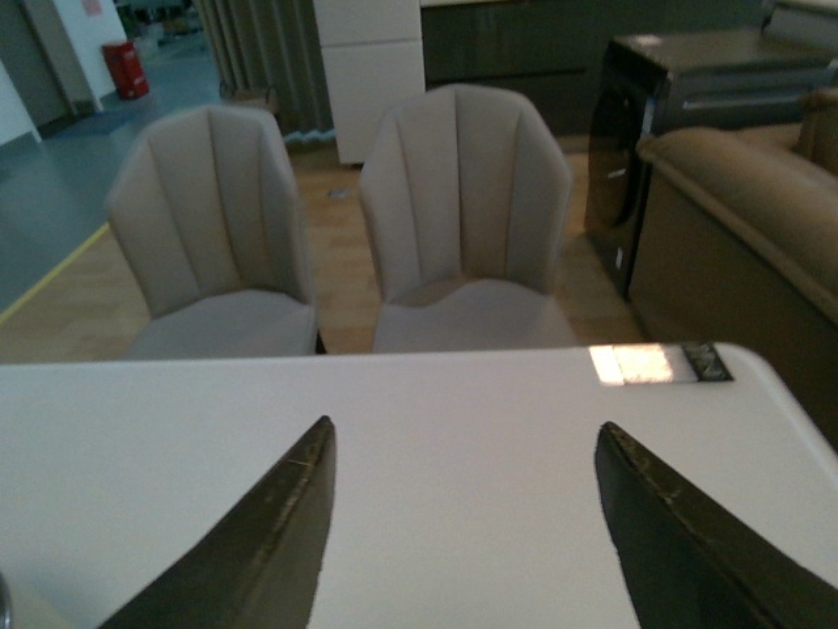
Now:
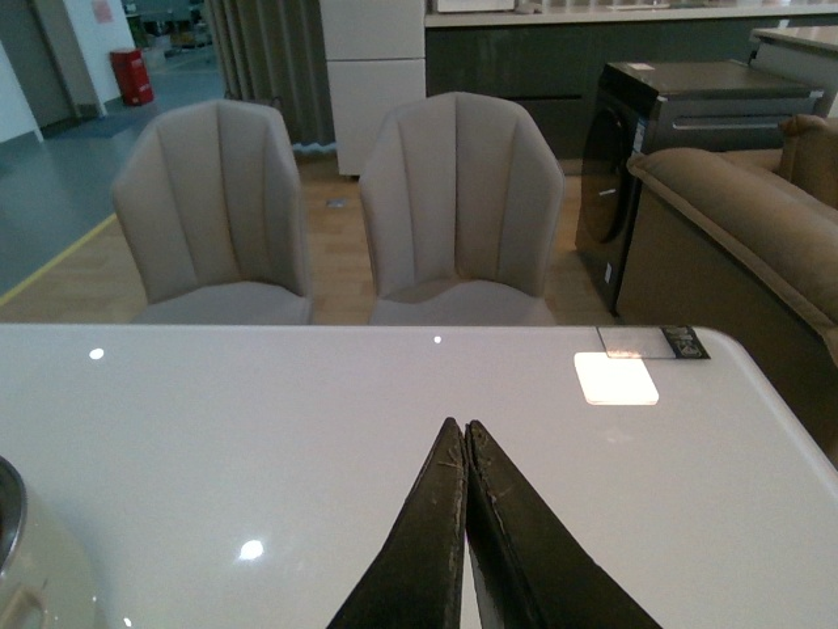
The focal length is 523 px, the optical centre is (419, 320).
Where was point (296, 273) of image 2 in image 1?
[299, 281]
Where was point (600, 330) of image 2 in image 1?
[616, 351]
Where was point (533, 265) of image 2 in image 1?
[542, 263]
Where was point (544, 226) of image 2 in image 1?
[552, 223]
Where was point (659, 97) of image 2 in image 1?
[668, 75]
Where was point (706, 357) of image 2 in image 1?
[730, 378]
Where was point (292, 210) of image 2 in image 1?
[291, 217]
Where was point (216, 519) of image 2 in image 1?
hidden
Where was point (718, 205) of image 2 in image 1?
[734, 191]
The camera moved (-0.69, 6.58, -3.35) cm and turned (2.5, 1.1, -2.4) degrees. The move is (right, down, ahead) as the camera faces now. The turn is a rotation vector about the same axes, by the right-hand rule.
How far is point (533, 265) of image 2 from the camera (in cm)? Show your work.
In image 1: (542, 263)
Lens distortion: small
With the camera's turn undone = (542, 263) rotated by (-2.5, -1.1, 2.4) degrees = (533, 291)
Disparity in y = 291 - 265 = 26 px
Pixels from centre = 291 - 320 = -29 px
Depth = (focal length · move down - pixels from centre · move ahead) / disparity = (523 · 6.58 - (-29) · (-3.35)) / 26 = (3441.34 - 97.15) / 26 = 3344.19 / 26 = 128.6 cm
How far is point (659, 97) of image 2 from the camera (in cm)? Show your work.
In image 1: (668, 75)
Lens distortion: small
With the camera's turn undone = (668, 75) rotated by (-2.5, -1.1, 2.4) degrees = (661, 114)
Disparity in y = 114 - 97 = 17 px
Pixels from centre = 114 - 320 = -206 px
Depth = (focal length · move down - pixels from centre · move ahead) / disparity = (523 · 6.58 - (-206) · (-3.35)) / 17 = (3441.34 - 690.1) / 17 = 2751.24 / 17 = 161.8 cm
